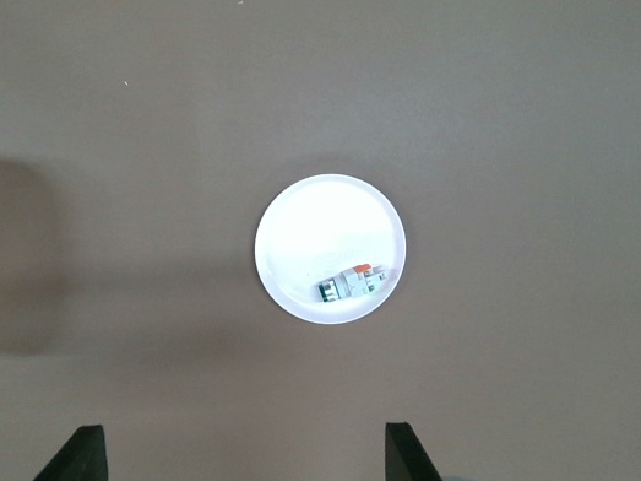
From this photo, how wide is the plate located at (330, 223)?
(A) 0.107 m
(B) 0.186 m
B
